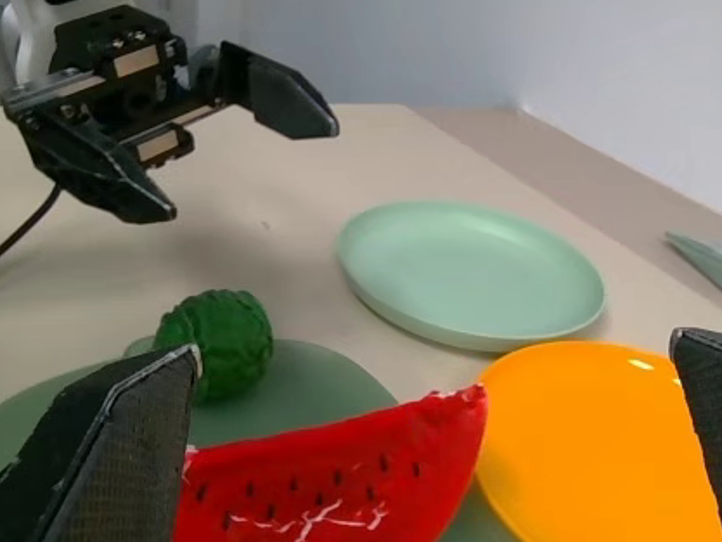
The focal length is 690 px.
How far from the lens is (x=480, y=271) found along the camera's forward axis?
1.708 feet

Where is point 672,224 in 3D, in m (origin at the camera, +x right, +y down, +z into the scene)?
(0.303, -0.045, 0.663)

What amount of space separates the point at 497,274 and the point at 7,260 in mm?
337

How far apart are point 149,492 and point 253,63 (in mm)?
240

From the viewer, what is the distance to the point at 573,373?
40.6 cm

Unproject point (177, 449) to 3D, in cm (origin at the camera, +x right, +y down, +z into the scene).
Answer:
(-2.4, 2.4, 8.9)

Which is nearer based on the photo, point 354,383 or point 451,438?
point 451,438

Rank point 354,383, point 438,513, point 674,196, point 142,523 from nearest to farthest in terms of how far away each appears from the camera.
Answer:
point 142,523 → point 438,513 → point 354,383 → point 674,196

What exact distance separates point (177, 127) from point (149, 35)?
0.041m

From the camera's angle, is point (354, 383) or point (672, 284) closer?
point (354, 383)

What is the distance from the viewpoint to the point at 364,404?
364mm

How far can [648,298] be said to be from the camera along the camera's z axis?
52.0 cm

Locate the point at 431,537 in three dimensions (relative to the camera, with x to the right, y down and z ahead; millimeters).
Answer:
(28, 106, 263)

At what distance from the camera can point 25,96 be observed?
0.889 feet

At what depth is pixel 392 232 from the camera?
54.7 centimetres

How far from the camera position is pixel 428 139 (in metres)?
0.791

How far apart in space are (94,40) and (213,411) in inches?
7.01

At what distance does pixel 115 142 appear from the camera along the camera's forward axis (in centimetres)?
26.5

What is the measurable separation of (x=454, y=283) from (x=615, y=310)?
0.120 meters

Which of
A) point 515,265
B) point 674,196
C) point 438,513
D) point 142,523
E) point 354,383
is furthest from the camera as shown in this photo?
point 674,196

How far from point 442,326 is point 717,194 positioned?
0.434m

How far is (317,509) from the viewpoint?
0.773 ft

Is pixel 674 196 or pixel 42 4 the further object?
pixel 674 196
